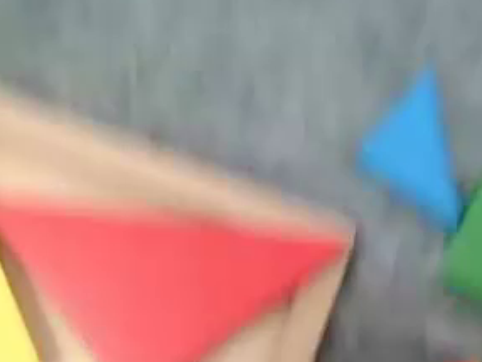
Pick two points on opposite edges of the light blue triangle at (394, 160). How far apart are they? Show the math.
True size ≈ 2.3 cm
Endpoints: (363, 167), (449, 148)
Size in the image = √((449 - 363)² + (167 - 148)²) = 88 px
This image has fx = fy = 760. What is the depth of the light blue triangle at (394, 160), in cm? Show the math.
Distance from the camera = focal length × true size / size in the image = 760 × 2.3 / 88 = 19.9 cm
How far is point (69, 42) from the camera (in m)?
0.205
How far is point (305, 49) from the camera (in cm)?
21.4
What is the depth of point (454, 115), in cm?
21.7
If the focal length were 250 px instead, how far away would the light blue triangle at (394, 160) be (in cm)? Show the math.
Distance from the camera = focal length × true size / size in the image = 250 × 2.3 / 88 = 6.5 cm
